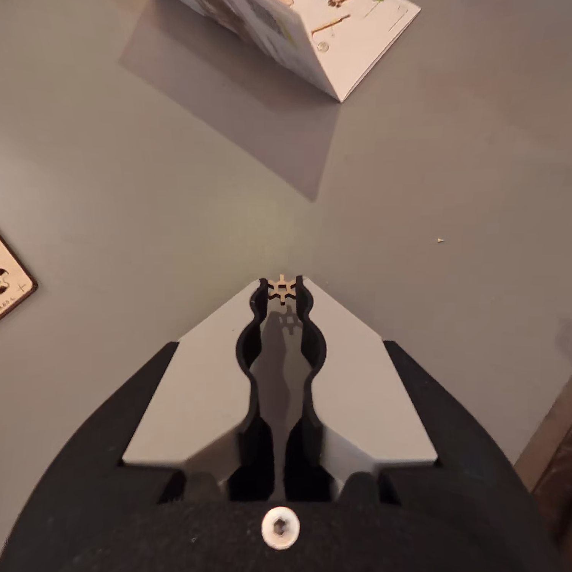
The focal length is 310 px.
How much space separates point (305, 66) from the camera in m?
0.188

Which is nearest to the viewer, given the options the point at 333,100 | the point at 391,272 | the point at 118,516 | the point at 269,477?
the point at 118,516

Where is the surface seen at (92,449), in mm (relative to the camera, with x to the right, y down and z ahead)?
(-41, 35, 62)

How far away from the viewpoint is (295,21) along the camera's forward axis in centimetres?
14.1

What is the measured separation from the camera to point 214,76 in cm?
21.8

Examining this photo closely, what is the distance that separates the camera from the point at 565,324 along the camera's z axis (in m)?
0.167

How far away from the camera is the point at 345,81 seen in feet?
0.689

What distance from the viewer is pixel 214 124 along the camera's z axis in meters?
0.208

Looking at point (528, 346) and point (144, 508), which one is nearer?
point (144, 508)

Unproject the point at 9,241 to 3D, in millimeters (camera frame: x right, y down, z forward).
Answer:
(-169, -26, 191)

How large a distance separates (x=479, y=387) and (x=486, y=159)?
13.6 cm

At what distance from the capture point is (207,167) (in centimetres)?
20.0

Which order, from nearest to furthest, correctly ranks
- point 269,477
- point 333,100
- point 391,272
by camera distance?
point 269,477 < point 391,272 < point 333,100

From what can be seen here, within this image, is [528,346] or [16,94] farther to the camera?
[16,94]

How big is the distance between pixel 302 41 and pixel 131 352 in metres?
0.179

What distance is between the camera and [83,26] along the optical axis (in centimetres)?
23.2

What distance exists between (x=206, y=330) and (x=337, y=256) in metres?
0.104

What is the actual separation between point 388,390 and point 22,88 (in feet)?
0.970

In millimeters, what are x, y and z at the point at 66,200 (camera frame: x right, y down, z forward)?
(-137, -52, 197)

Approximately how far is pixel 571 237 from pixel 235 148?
0.671 ft

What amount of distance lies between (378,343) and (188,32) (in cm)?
25.1

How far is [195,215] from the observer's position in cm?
19.2
